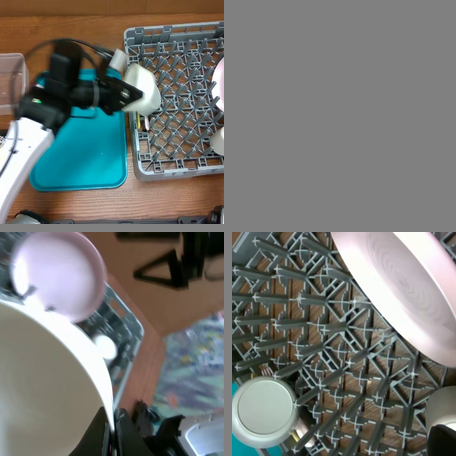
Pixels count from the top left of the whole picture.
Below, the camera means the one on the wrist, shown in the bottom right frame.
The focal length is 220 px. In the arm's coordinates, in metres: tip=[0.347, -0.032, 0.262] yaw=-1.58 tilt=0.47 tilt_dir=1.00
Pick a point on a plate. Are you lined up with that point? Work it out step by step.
Plate: pixel (401, 287)
Spot straight below the gripper: (394, 347)
Gap right in the picture ≈ 0.007 m
Gap up in the picture ≈ 0.084 m
Picture right, in the arm's axes = (cos(yaw), sin(yaw)) = (cos(-1.58), sin(-1.58)) = (-0.009, -1.000)
Picture up, in the arm's axes = (-sin(yaw), cos(yaw)) = (1.000, -0.009)
Move = gap right * picture right + gap up * picture up = 0.007 * (-0.009, -1.000) + 0.084 * (1.000, -0.009) = (0.084, -0.008) m
Target = tip + move = (0.347, -0.032) + (0.084, -0.008) = (0.431, -0.040) m
Length of the move = sqrt(0.084^2 + (-0.008)^2) = 0.084 m
Lined up (within 0.02 m)? 0.084 >= 0.02, so no
